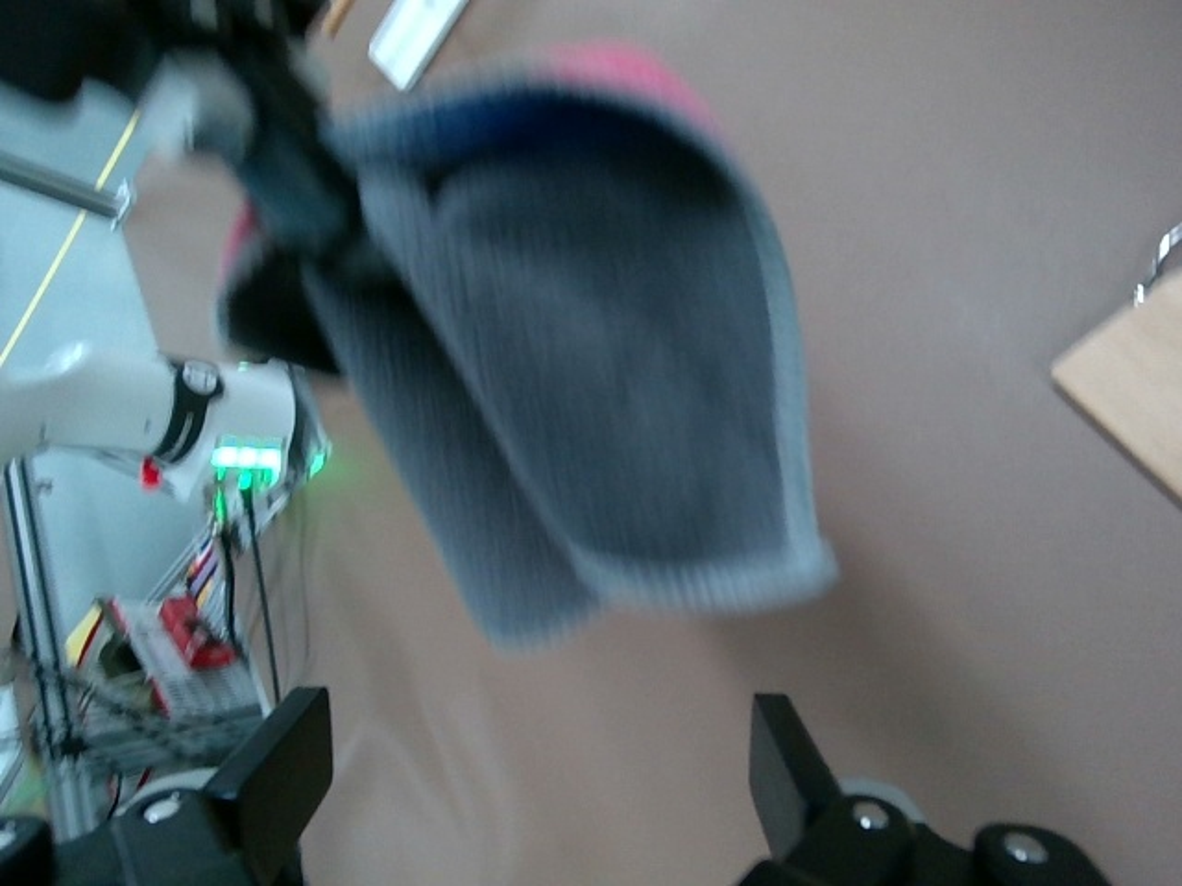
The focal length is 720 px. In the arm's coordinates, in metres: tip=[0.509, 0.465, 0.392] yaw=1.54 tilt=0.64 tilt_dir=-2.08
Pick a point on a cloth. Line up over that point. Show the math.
Cloth: pixel (573, 368)
Spot straight below the gripper: (892, 604)
Error right in the image: about 0.008 m (measured in the arm's xy plane; from this camera angle, the point appears left of the landing spot)
Error up in the image: about 0.078 m
Image right, in the arm's axes = (cos(yaw), sin(yaw)) = (cos(1.54), sin(1.54)) = (0.031, 1.000)
Image up, in the arm's axes = (-sin(yaw), cos(yaw)) = (-1.000, 0.031)
Move = error right * image right + error up * image up = 0.008 * (0.031, 1.000) + 0.078 * (-1.000, 0.031) = (-0.078, 0.010) m
Target = tip + move = (0.509, 0.465) + (-0.078, 0.010) = (0.431, 0.475) m
Length of the move = sqrt((-0.078)^2 + 0.010^2) = 0.079 m
Already lined up (within 0.02 m)? 0.079 >= 0.02, so no
